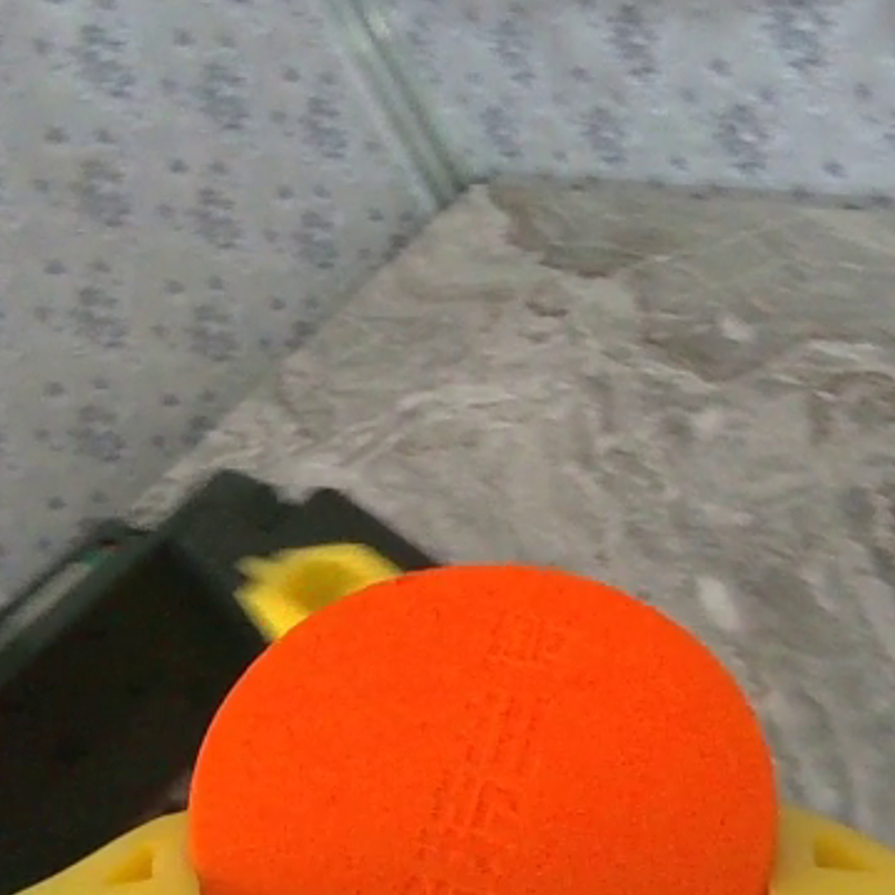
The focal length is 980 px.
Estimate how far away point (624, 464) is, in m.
0.486
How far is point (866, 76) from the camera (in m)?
0.491
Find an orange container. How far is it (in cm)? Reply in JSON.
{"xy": [484, 791], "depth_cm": 8.0}
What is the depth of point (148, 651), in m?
0.169
